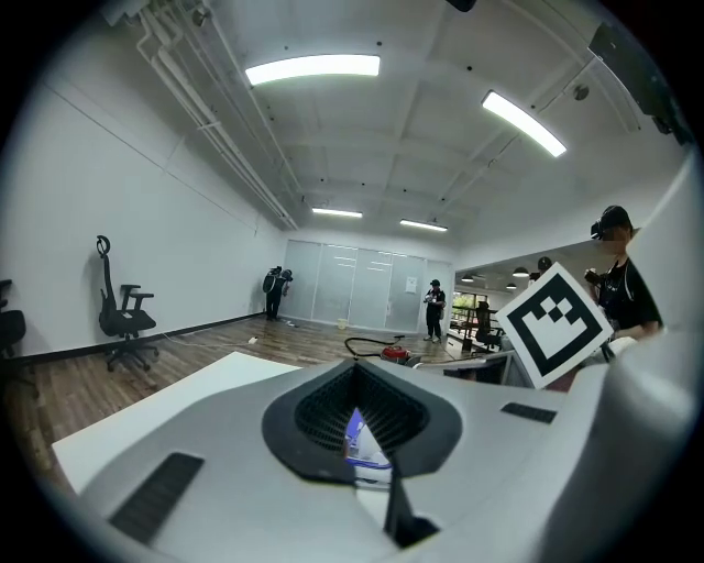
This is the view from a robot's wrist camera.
The image puts the point at (339, 260) at a depth of 15.1 feet.
Of the point at (359, 430) and the point at (306, 141), the more distant from the viewpoint is the point at (306, 141).
From the viewpoint of this photo, the point at (349, 339) is 10.0 feet away.
Ranking the point at (228, 261) and the point at (253, 359) by depth, the farther comes out as the point at (228, 261).
Relative to the camera, the point at (438, 341) sits at a depth of 12.3 feet.
